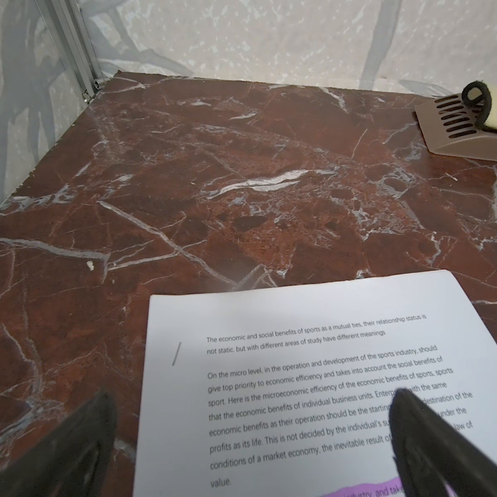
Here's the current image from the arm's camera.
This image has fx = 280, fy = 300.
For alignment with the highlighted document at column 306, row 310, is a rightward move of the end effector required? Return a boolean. True
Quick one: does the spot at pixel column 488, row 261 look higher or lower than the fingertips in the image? The spot at pixel column 488, row 261 is higher in the image.
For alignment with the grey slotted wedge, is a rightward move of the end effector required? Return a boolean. True
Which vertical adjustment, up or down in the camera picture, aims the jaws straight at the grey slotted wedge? It's up.
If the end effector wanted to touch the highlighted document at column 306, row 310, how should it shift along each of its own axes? Shift 3.7 cm to the right, 3.0 cm down and 8.5 cm forward.
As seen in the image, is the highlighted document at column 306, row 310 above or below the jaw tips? In the image, the highlighted document at column 306, row 310 is above the jaw tips.
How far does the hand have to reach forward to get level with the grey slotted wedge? Approx. 24.4 cm.
